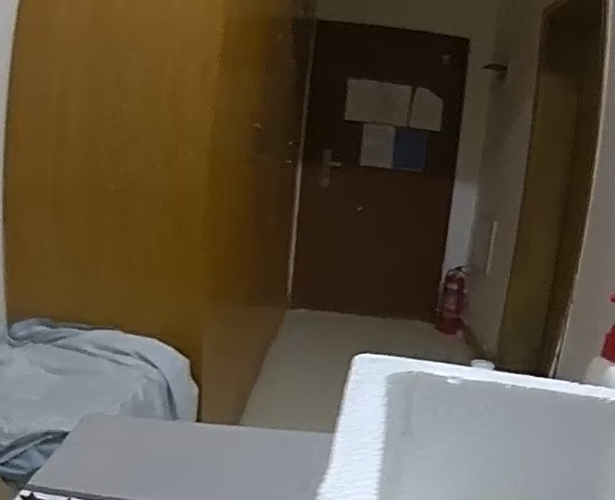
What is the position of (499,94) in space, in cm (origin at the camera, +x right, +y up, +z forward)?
(118.3, 105.0, 343.3)

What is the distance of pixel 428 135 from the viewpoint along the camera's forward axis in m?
3.800

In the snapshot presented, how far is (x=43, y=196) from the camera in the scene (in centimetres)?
140.7

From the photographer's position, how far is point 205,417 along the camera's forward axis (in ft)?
4.992

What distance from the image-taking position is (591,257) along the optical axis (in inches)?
76.43

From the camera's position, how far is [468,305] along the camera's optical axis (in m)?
3.651

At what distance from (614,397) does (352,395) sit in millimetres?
146

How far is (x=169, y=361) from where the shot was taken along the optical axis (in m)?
1.351

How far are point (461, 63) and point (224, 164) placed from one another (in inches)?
106.94

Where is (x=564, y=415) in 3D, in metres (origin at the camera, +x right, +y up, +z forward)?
(0.133, -0.080, 0.263)

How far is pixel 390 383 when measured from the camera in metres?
0.264

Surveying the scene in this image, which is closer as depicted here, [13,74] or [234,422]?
[13,74]

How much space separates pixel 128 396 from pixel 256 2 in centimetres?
123.3

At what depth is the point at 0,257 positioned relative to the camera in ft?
4.656

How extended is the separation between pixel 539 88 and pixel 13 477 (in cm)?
275.2

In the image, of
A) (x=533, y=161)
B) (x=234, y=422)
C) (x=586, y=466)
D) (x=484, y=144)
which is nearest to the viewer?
(x=586, y=466)

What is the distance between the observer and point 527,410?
0.267 m

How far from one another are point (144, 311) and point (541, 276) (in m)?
2.066

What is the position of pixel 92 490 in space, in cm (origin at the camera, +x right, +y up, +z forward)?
(-17.8, -18.5, 40.8)

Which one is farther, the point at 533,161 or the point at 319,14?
the point at 319,14

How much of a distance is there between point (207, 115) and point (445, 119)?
108.11 inches

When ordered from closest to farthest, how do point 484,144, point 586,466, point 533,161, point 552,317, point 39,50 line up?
point 586,466 → point 39,50 → point 552,317 → point 533,161 → point 484,144

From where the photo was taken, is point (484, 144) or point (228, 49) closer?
point (228, 49)
